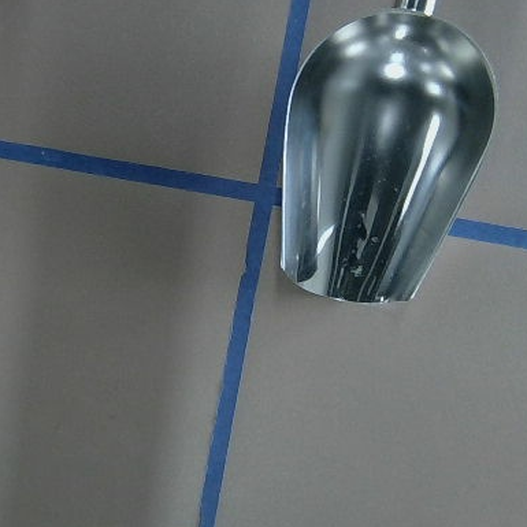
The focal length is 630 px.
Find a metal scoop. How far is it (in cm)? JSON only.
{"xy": [394, 97], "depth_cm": 31.0}
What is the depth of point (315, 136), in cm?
32.4
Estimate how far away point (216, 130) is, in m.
0.349
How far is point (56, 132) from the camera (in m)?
0.355
